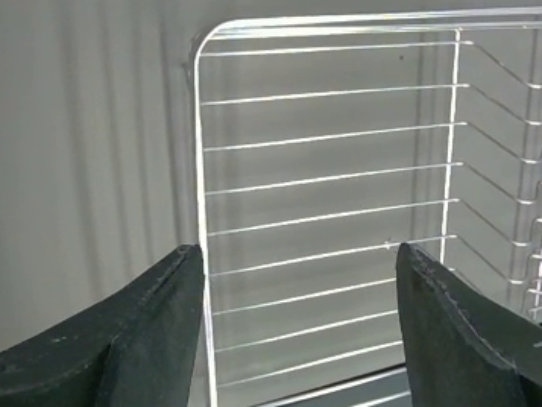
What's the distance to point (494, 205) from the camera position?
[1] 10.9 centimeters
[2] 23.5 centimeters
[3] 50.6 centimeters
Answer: 3
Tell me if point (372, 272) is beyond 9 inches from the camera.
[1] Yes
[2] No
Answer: 1
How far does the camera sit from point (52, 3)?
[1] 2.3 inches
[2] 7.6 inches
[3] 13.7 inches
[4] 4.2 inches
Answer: 3
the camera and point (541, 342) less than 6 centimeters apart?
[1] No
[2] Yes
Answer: 1
